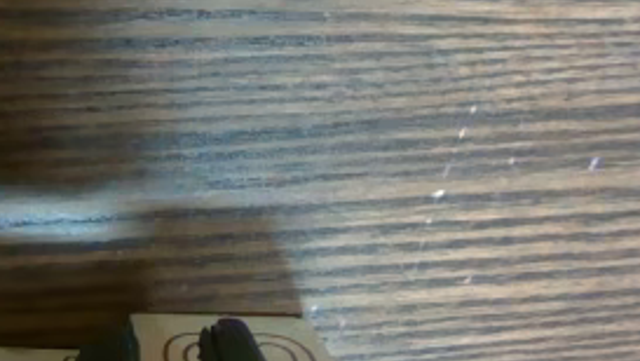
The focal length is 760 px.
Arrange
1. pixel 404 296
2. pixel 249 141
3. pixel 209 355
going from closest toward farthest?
1. pixel 209 355
2. pixel 249 141
3. pixel 404 296

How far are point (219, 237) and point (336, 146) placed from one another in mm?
24

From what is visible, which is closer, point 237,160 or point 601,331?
point 237,160

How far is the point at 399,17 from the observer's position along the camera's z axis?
120 millimetres

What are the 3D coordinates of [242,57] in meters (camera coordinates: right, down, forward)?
(-0.012, -0.019, 0.114)

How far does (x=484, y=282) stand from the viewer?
0.145m

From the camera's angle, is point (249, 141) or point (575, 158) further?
point (575, 158)

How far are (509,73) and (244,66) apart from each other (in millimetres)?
44

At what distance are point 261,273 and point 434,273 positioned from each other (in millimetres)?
31

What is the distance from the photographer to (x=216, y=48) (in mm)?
112

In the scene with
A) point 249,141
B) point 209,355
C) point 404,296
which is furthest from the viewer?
point 404,296

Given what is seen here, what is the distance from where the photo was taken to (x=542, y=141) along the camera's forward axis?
138 mm

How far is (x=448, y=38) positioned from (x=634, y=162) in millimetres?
43

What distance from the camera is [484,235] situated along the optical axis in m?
0.141

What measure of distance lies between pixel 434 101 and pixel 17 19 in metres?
0.067

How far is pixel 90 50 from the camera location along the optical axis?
10.6 cm

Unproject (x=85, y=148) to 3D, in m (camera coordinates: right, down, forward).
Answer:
(-0.035, -0.005, 0.111)

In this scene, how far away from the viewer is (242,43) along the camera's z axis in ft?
0.372

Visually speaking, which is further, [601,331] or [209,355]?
[601,331]

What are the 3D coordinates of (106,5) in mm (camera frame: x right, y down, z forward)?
(-30, -25, 104)

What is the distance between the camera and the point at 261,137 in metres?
0.120

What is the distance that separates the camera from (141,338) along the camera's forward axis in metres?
0.118

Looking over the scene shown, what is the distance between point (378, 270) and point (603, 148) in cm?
4.4
